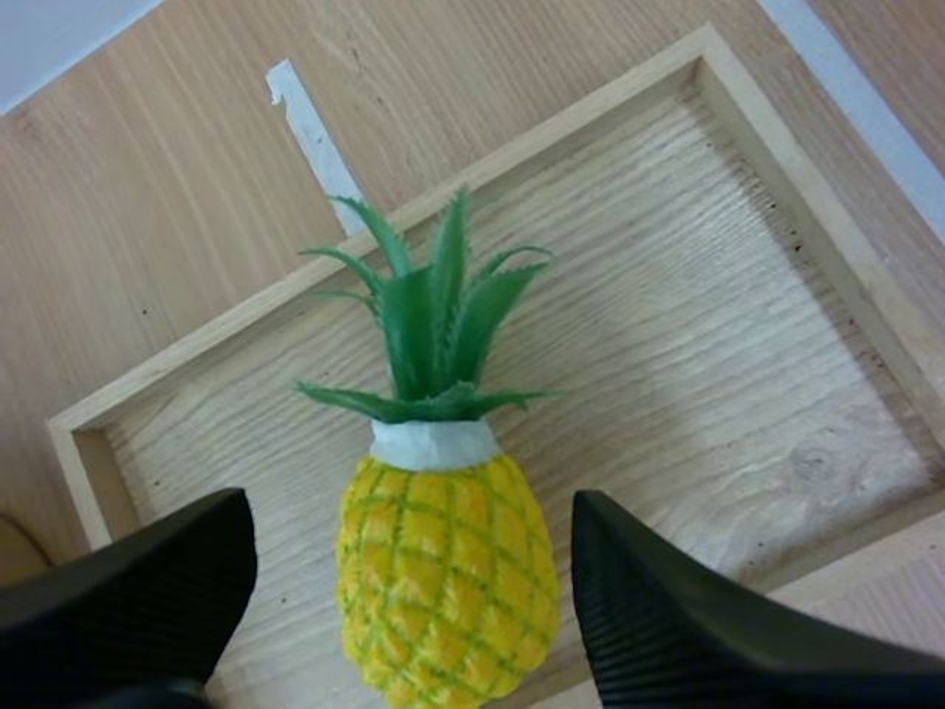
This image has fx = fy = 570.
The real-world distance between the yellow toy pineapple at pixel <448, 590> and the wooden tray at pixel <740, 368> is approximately 0.11 meters.
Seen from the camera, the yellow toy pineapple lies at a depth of 0.13 meters.
